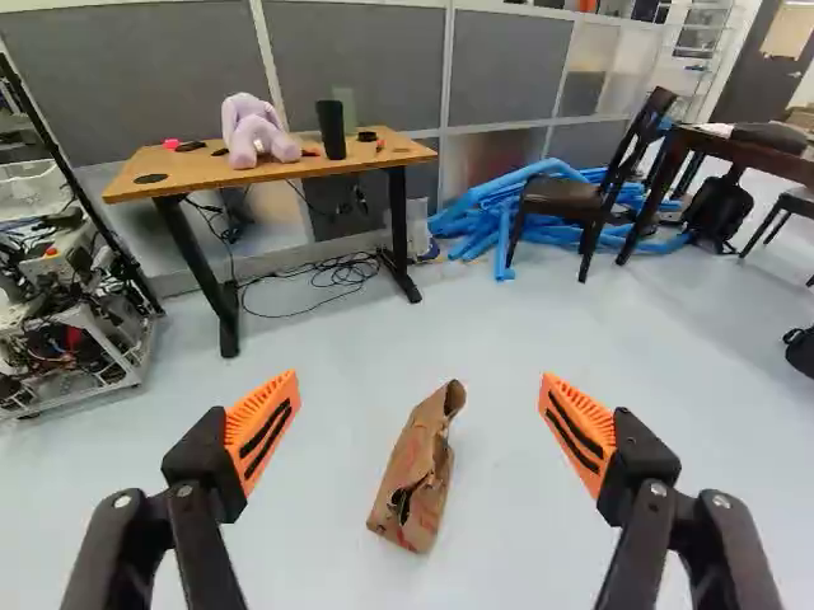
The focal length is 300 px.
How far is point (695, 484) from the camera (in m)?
0.925
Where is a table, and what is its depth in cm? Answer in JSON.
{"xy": [199, 169], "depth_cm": 82.9}
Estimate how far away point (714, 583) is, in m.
0.083
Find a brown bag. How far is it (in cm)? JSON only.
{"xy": [422, 467], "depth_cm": 67.7}
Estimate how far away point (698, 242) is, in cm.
209.6
